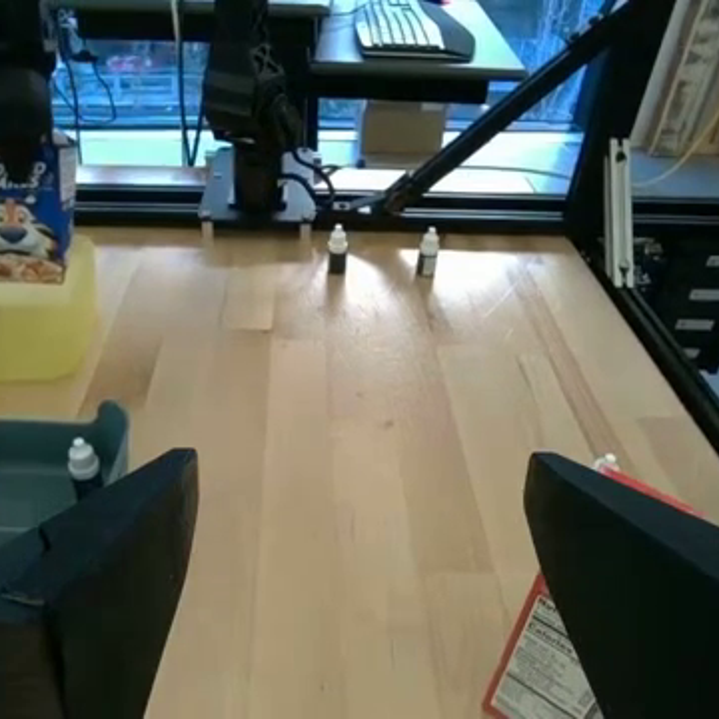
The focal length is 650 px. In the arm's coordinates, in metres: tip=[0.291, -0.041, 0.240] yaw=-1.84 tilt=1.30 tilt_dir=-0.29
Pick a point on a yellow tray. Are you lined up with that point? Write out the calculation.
Yellow tray: pixel (24, 342)
Spot straight below the gripper: below the picture
Error right in the picture ~ -0.211 m
Error up in the picture ~ 0.333 m
Picture right, in the arm's axes = (cos(yaw), sin(yaw)) = (cos(-1.84), sin(-1.84)) = (-0.266, -0.964)
Picture up, in the arm's axes = (-sin(yaw), cos(yaw)) = (0.964, -0.266)
Move = error right * picture right + error up * picture up = -0.211 * (-0.266, -0.964) + 0.333 * (0.964, -0.266) = (0.377, 0.115) m
Target = tip + move = (0.291, -0.041) + (0.377, 0.115) = (0.668, 0.074) m
Length of the move = sqrt(0.377**2 + 0.115**2) = 0.394 m
Lined up (within 0.02 m)? 0.394 >= 0.02, so no
